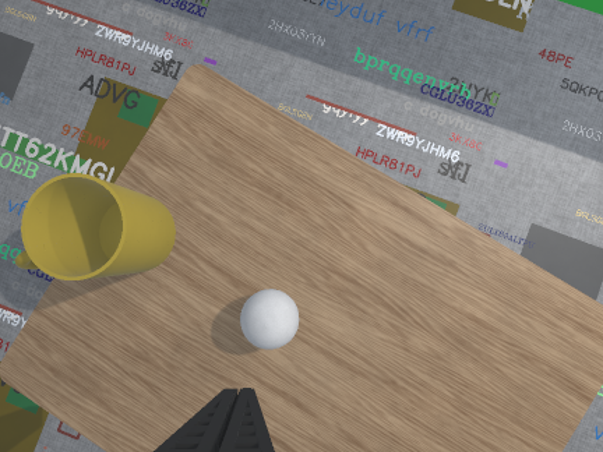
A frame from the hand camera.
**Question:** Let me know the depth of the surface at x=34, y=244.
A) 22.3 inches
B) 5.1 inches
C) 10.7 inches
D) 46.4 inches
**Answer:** C

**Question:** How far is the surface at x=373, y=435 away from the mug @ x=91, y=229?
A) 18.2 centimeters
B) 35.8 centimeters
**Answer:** B

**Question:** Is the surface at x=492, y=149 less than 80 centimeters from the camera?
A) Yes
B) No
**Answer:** A

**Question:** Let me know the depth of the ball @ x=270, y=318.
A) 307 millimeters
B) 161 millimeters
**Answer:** A

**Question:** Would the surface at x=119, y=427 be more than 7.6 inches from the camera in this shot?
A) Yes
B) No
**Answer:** A

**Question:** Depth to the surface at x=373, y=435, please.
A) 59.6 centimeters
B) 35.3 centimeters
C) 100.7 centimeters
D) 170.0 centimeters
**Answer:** B

